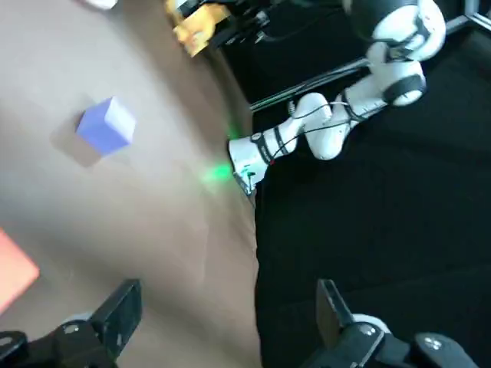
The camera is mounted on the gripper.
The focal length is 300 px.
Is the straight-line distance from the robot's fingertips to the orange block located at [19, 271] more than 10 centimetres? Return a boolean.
true

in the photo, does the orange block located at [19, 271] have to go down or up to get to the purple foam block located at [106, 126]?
up

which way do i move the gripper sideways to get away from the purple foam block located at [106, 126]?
right

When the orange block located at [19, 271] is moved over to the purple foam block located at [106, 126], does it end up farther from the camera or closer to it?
farther

